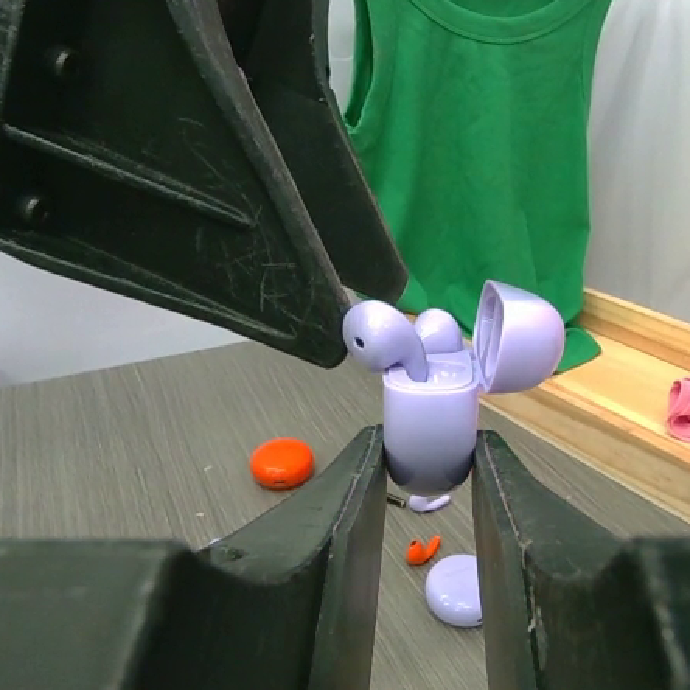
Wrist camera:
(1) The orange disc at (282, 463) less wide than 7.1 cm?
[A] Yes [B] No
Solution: A
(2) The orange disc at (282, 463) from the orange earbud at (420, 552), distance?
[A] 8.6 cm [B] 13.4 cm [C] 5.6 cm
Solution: B
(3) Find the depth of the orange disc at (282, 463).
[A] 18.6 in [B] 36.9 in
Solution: A
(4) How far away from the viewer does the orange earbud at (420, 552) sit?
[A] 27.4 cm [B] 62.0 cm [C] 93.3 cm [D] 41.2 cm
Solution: D
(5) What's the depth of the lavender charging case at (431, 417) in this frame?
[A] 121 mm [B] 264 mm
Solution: A
